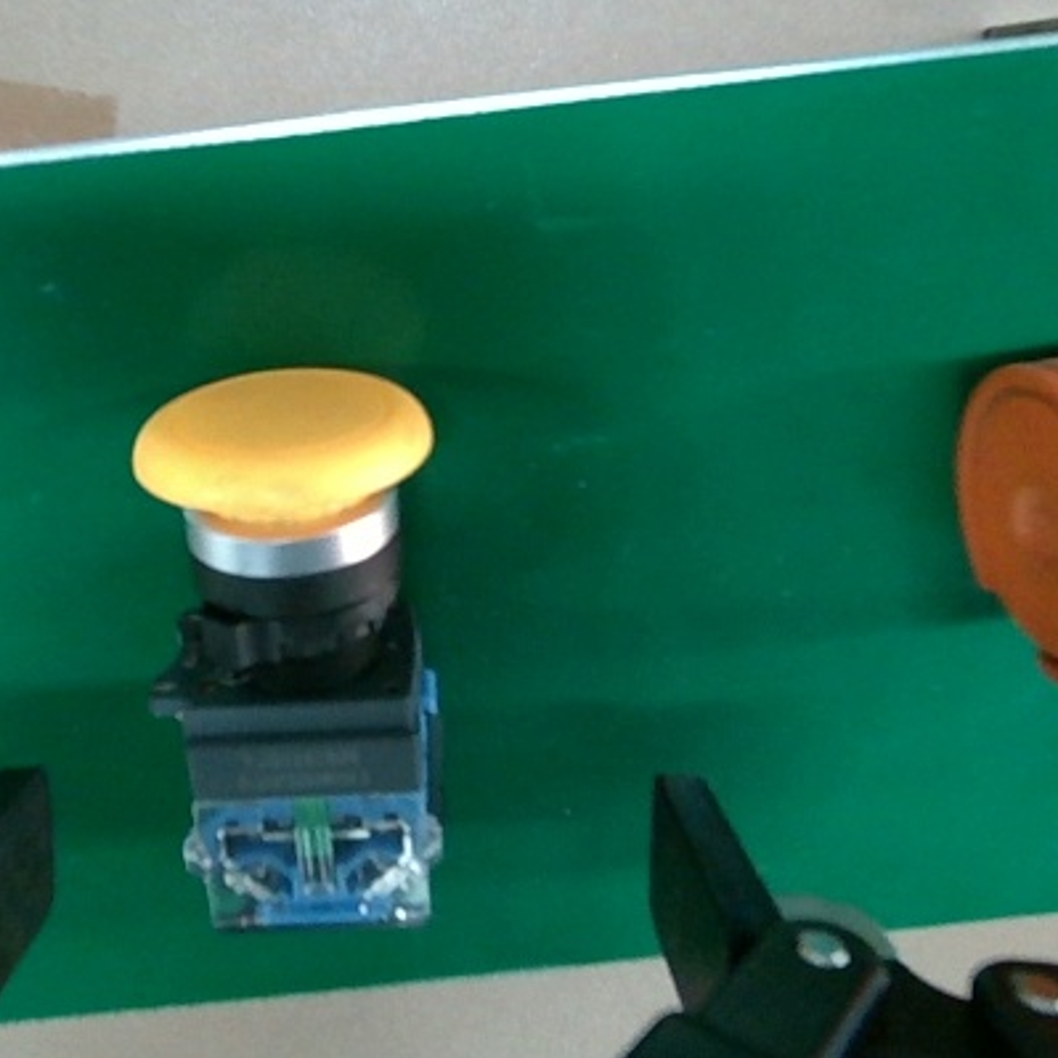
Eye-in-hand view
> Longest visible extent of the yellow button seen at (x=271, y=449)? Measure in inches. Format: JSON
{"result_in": 1.6}
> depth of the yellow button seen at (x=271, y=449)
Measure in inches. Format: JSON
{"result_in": 5.3}
